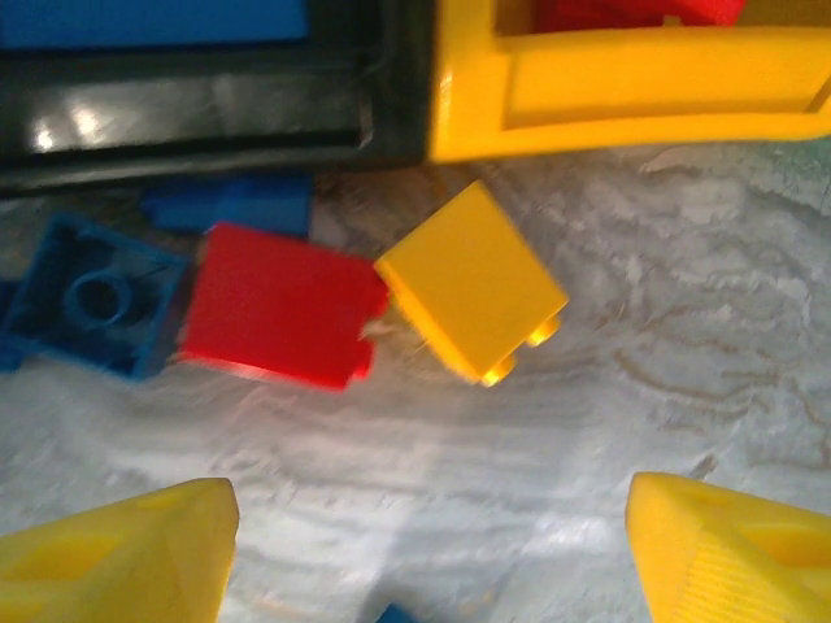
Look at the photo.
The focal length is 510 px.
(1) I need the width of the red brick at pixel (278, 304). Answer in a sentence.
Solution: The red brick at pixel (278, 304) is roughly 0.04 metres across.
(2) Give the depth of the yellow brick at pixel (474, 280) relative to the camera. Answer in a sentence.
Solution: From the viewpoint of this photo, the yellow brick at pixel (474, 280) is 0.12 metres away.
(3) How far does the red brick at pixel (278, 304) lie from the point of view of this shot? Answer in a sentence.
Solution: The red brick at pixel (278, 304) lies at roughly 0.12 metres from the camera.
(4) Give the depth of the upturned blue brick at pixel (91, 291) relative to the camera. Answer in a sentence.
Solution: The scene depth at the upturned blue brick at pixel (91, 291) is 0.12 metres.
